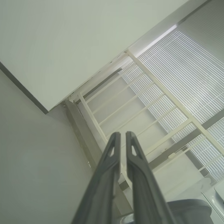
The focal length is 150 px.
(1) Tell me the distance from the viewpoint to point (x=43, y=98).
[a] 2.00 m
[b] 1.43 m
[c] 2.81 m
Solution: [b]
(2) Tell me the distance from the viewpoint to point (x=89, y=160).
[a] 0.67 m
[b] 3.20 m
[c] 1.46 m
Solution: [c]
(3) Tell me the distance from the viewpoint to point (x=183, y=64).
[a] 1.42 m
[b] 0.70 m
Solution: [a]
(4) Tell me the distance from the viewpoint to point (x=219, y=200).
[a] 0.21 m
[b] 0.41 m
[c] 0.10 m
Solution: [b]
(5) Tell me the distance from the viewpoint to point (x=60, y=67).
[a] 0.61 m
[b] 1.33 m
Solution: [b]
(6) Tell me the distance from the viewpoint to point (x=181, y=45).
[a] 3.09 m
[b] 2.14 m
[c] 1.49 m
Solution: [c]
(7) Distance of point (x=212, y=105) from the lens?
[a] 1.21 m
[b] 0.69 m
[c] 0.40 m
[d] 0.23 m
Solution: [a]
(8) How long would a straight line from point (x=212, y=105) to point (x=89, y=160) be?
[a] 2.82 m
[b] 0.80 m
[c] 1.85 m
[d] 1.22 m
Solution: [d]
